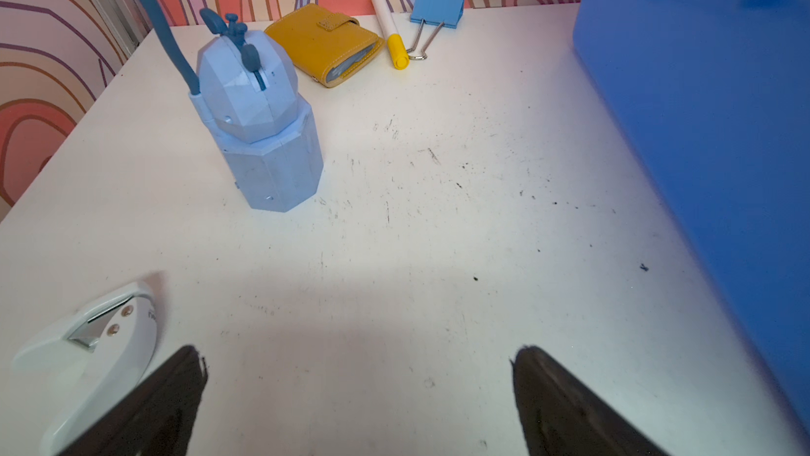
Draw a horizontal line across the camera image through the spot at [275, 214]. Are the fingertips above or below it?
The fingertips appear below the spot at [275, 214] in the camera image.
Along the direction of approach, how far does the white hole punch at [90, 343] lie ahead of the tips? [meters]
Close to 0.052 m.
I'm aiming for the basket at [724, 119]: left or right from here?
Right, that's it.
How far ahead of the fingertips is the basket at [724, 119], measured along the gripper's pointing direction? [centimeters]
Close to 7.8 cm.
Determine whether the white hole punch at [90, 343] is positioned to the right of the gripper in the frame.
No.
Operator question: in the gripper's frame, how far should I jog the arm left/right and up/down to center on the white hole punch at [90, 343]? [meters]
Go 0.136 m to the left and 0.058 m down.
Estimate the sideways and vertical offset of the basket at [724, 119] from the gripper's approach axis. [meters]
To center the basket at [724, 119] on the tool axis, the gripper moves 0.163 m to the right and 0.045 m up.
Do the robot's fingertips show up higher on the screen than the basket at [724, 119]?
No.
